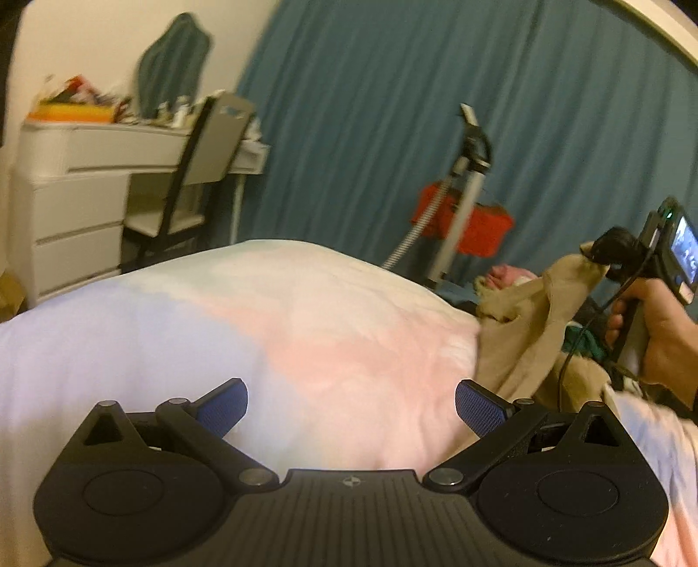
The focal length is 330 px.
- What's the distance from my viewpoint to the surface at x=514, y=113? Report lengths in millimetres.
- 1158 mm, roughly.
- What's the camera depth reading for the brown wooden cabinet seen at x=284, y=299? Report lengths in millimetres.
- This image doesn't seem to have a brown wooden cabinet in it.
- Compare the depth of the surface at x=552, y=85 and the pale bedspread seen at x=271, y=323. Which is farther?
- That would be the surface at x=552, y=85.
